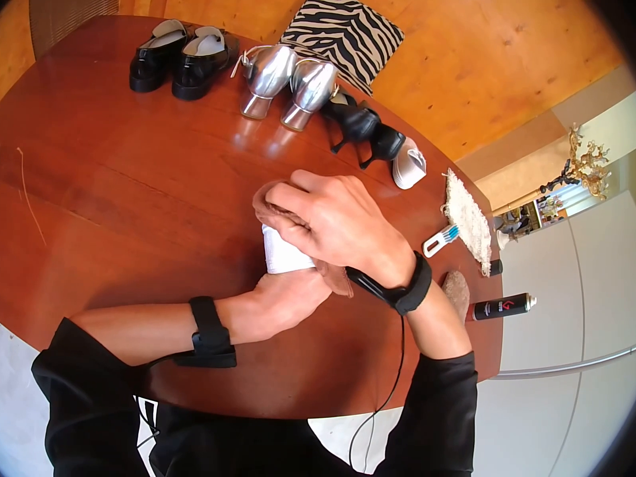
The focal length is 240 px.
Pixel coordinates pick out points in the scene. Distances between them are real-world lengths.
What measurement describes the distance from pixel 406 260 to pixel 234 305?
16.3 cm

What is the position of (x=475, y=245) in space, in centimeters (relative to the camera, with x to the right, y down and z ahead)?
(50.1, 2.0, 65.4)

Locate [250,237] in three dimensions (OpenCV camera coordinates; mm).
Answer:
(-89, -2, 315)

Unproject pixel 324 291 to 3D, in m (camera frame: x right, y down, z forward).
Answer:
(0.007, 0.055, 0.251)

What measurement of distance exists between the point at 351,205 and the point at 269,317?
0.13m

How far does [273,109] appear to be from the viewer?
0.41 metres

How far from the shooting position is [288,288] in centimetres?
23.3

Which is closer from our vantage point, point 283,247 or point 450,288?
point 283,247

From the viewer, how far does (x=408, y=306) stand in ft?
0.68

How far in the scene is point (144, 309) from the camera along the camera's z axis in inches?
6.82

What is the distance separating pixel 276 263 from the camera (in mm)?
244

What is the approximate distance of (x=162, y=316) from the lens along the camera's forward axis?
0.17 m

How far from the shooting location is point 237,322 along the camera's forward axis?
20.4cm

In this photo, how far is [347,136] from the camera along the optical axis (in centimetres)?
39.2

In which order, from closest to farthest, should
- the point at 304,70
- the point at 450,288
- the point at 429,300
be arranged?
the point at 429,300 < the point at 304,70 < the point at 450,288

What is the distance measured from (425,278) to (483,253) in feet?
2.14

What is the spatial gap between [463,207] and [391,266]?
2.065ft

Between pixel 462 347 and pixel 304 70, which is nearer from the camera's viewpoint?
pixel 462 347

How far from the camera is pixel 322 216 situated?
186 millimetres

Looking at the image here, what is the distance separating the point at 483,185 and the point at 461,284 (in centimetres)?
127.4

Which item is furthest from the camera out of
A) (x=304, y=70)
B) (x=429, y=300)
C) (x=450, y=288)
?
(x=450, y=288)

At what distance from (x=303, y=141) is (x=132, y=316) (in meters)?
0.39
